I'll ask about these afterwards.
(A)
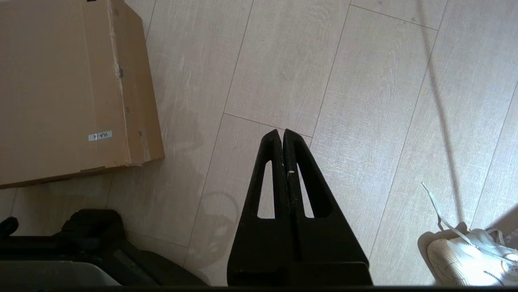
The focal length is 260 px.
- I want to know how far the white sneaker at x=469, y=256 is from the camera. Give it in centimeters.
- About 50.3 cm
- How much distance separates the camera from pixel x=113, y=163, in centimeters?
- About 42.1 cm
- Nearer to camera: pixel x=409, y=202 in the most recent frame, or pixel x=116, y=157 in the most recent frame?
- Pixel x=116, y=157 in the most recent frame
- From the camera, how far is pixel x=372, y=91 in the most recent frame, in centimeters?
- About 57.3 cm
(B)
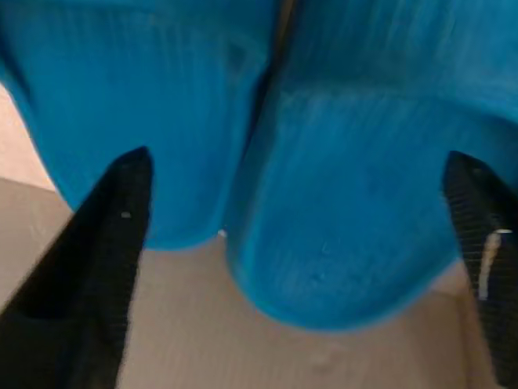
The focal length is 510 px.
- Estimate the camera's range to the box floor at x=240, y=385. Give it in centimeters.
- About 21.7 cm
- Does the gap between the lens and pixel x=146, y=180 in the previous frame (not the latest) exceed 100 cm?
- No
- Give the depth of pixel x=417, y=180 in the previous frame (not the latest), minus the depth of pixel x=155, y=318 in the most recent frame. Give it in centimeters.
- 35.7 cm
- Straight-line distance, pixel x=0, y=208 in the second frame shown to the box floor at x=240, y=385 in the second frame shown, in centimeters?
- About 14.4 cm
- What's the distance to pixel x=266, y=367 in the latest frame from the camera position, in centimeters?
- About 22.5 cm
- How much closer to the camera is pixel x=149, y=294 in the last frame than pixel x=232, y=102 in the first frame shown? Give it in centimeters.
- 33.6 cm
